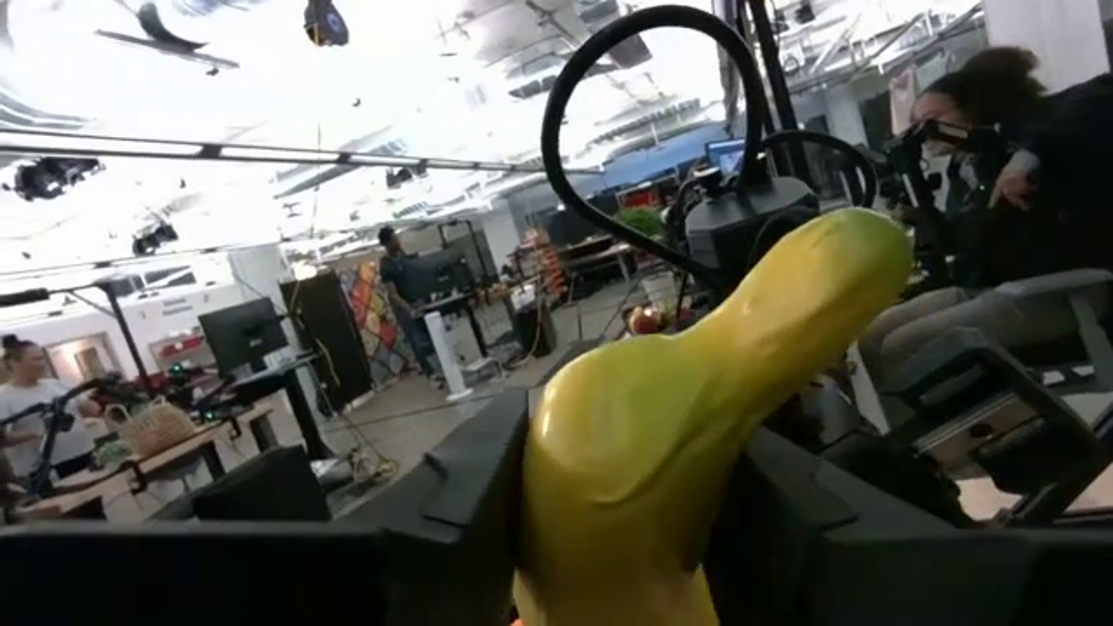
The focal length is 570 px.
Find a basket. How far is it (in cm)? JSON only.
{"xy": [160, 426], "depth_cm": 296.9}
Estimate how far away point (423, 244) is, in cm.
574.1
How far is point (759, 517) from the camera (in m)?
0.07
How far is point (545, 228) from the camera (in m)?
5.80
